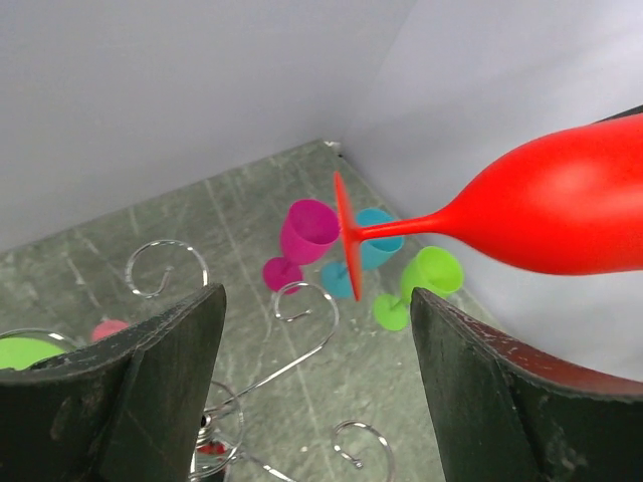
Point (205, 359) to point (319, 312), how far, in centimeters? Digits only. 56.9
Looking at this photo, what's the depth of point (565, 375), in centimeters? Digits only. 7.1
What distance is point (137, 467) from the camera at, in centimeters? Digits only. 8.1
